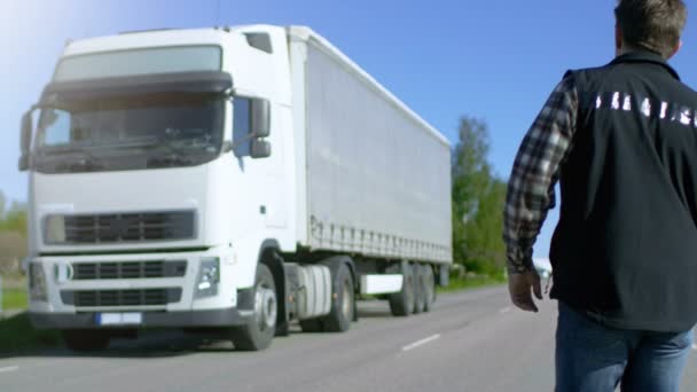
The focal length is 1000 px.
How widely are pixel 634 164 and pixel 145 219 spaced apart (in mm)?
9071

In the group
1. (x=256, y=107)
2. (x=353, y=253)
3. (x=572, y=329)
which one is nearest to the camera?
(x=572, y=329)

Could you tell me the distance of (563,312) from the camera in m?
2.83

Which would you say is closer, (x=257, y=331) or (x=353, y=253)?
(x=257, y=331)

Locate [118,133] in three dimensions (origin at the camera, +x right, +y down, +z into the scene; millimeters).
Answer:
(-2649, -720, 11477)

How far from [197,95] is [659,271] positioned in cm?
926

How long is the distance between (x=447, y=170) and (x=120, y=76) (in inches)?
691

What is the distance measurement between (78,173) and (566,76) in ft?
30.4

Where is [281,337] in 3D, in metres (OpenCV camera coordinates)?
(-0.99, 2.10, 14.77)

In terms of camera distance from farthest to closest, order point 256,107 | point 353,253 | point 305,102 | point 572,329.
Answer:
1. point 353,253
2. point 305,102
3. point 256,107
4. point 572,329

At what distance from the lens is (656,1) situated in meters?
2.84

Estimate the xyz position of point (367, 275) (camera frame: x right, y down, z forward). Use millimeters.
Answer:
(333, 1401, 17516)

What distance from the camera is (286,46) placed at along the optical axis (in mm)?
13836

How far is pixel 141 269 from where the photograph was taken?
36.9 feet

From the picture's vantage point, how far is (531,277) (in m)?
2.92

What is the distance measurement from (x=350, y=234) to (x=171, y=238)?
542cm

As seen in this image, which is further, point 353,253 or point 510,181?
point 353,253

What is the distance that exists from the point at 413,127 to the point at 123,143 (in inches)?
478

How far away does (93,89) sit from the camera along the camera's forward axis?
38.1ft

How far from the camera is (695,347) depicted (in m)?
13.3

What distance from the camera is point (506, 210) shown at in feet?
9.70

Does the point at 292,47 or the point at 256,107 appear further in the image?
the point at 292,47

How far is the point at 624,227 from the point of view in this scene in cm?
271
